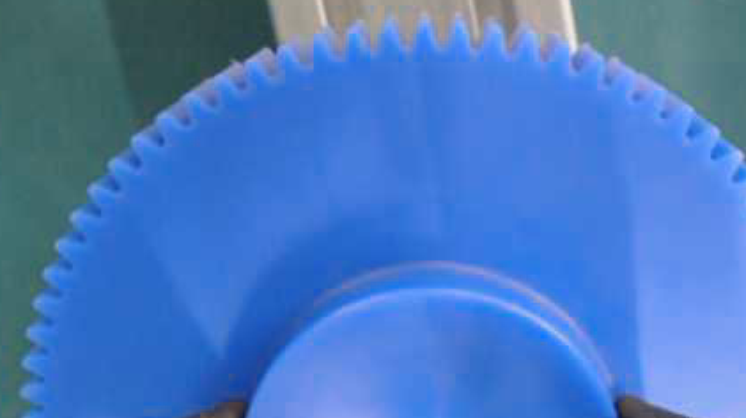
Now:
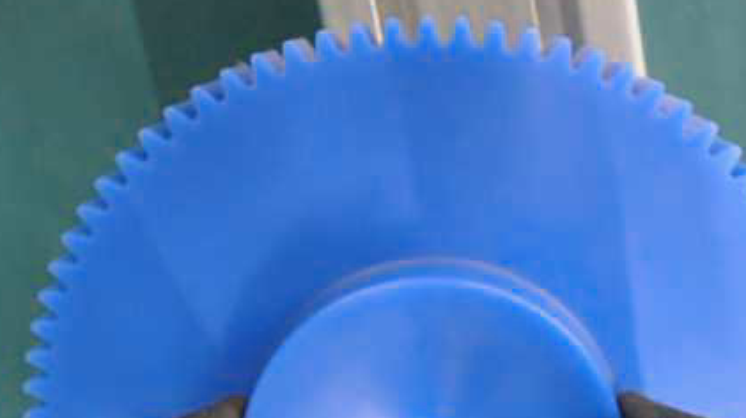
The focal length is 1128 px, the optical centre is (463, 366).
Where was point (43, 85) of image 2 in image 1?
[28, 98]
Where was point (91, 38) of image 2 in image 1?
[72, 52]
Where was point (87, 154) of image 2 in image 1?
[70, 163]
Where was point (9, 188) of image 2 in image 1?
out of view
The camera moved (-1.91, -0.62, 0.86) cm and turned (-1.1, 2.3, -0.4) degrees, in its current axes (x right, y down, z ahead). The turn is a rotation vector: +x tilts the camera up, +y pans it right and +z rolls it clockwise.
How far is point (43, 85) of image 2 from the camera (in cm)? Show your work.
Match in image 1: (28, 98)
Lens distortion: small
Without the rotation = (28, 98) rotated by (1.1, -2.3, 0.4) degrees = (-25, 67)
Disparity in x = -25 - 43 = -68 px
Pixels from centre = -25 - 463 = -488 px
Depth = (focal length × move right - pixels from centre × move ahead) / disparity = (1128 × (-1.91) - (-488) × 0.86) / (-68) = (-2154.48 - (-419.68)) / (-68) = -1734.8 / (-68) = 25.5 cm
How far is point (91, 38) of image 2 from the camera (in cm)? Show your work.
Match in image 1: (72, 52)
Lens distortion: small
Without the rotation = (72, 52) rotated by (1.1, -2.3, 0.4) degrees = (20, 21)
Disparity in x = 20 - 91 = -71 px
Pixels from centre = 20 - 463 = -443 px
Depth = (focal length × move right - pixels from centre × move ahead) / disparity = (1128 × (-1.91) - (-443) × 0.86) / (-71) = (-2154.48 - (-380.98)) / (-71) = -1773.5 / (-71) = 25.0 cm
